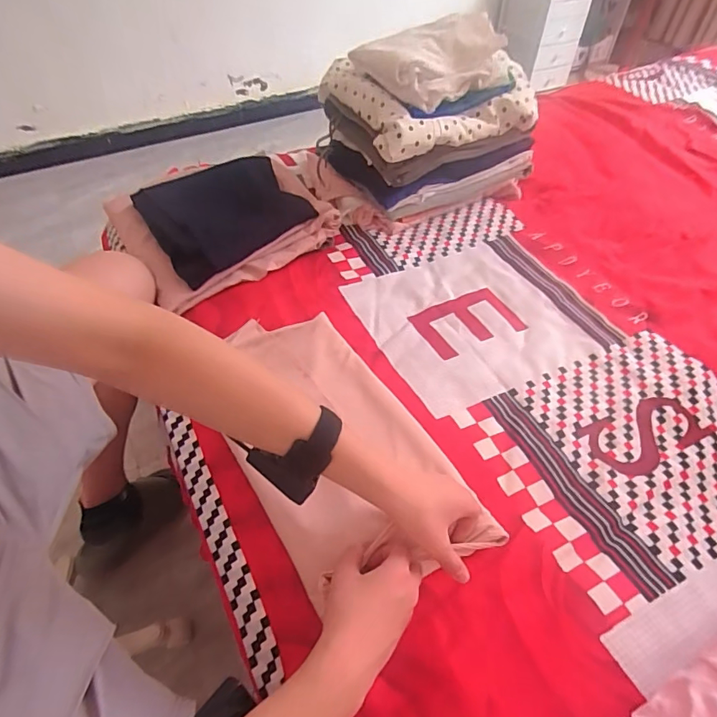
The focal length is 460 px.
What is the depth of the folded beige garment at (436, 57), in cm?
81.7
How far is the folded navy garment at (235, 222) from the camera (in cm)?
81.7
